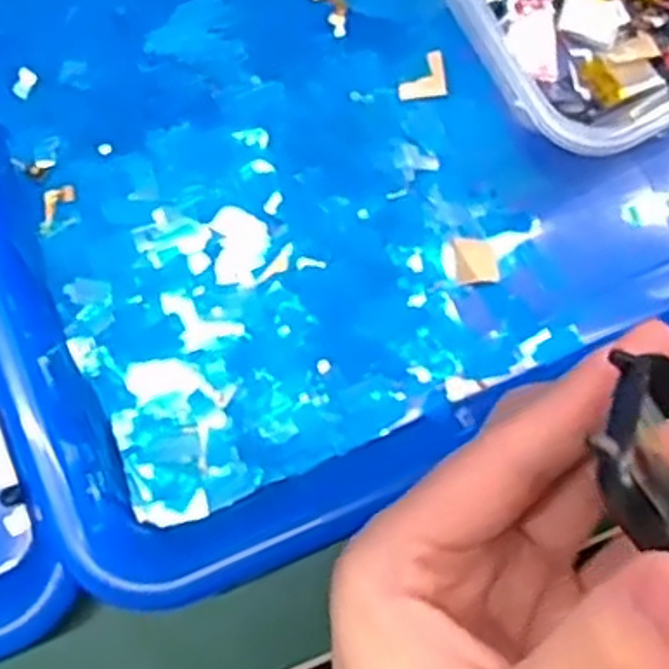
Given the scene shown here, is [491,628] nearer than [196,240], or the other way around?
[491,628]

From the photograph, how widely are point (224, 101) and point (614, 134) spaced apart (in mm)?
126

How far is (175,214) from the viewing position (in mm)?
302

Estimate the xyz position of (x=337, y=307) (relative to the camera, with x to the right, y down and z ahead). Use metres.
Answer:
(0.001, -0.009, 0.305)

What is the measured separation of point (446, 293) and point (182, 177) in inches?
3.62

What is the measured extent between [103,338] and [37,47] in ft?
0.324

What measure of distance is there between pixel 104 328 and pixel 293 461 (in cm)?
7.1

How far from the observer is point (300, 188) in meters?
0.306

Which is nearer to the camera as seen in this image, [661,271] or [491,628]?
[491,628]

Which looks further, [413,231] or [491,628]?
[413,231]

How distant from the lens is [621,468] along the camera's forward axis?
0.175m

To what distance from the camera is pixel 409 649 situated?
20.9 cm

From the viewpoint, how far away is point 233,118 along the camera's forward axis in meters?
0.308

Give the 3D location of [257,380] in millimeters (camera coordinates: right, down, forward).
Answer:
(-24, 14, 301)

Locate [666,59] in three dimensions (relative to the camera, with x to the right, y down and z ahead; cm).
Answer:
(10.9, -9.0, 30.9)

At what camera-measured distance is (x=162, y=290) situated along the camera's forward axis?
30.3cm

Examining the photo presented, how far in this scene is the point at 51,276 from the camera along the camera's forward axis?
0.301 m

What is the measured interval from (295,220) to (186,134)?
0.045 meters

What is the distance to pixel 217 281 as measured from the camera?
303 millimetres

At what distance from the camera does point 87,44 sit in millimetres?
311
